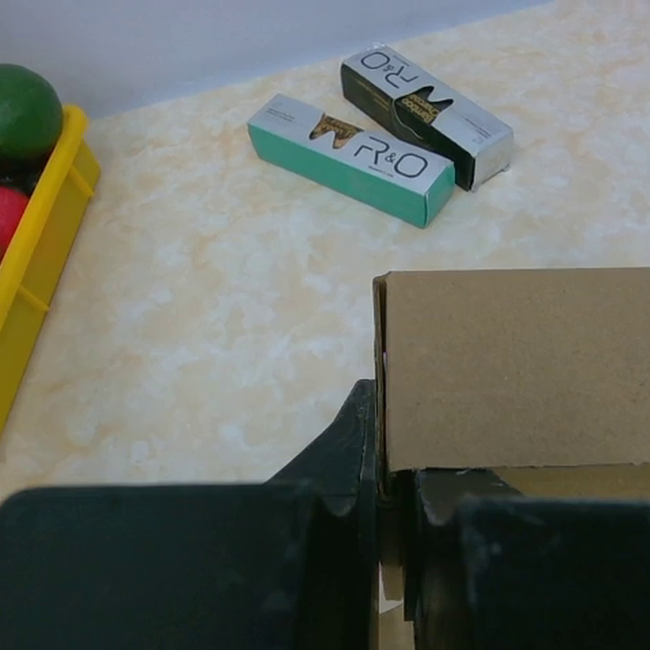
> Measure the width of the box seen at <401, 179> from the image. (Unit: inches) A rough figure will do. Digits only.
2
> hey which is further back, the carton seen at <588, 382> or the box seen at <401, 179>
box
